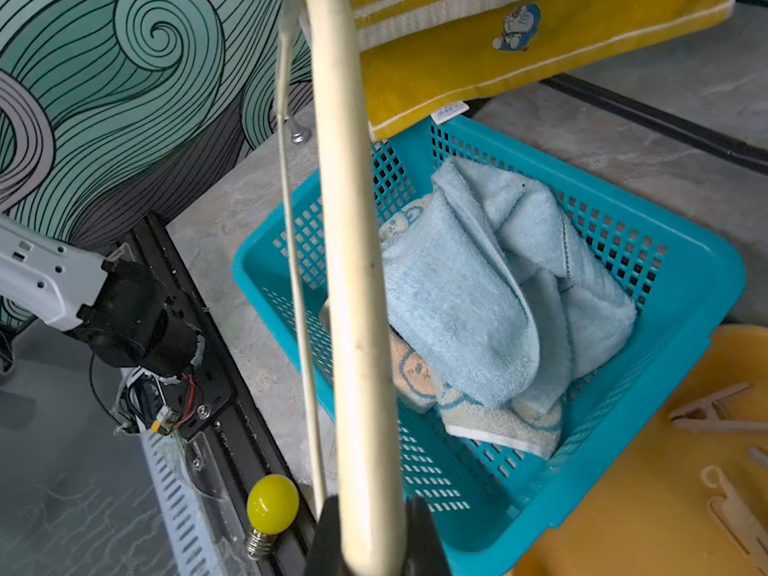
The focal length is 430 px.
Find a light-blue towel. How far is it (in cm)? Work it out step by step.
Pixel: (510, 308)
Endpoints: (425, 359), (583, 242)
Apparent span = √((583 - 425)² + (359 - 242)²) = 197 px
True span ≈ 16.0 cm
Distance = focal length · true span / apparent span = 430 · 16.0 / 197 = 34.9 cm
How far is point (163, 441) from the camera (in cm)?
48.3
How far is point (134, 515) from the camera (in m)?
0.449
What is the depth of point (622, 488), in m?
0.319
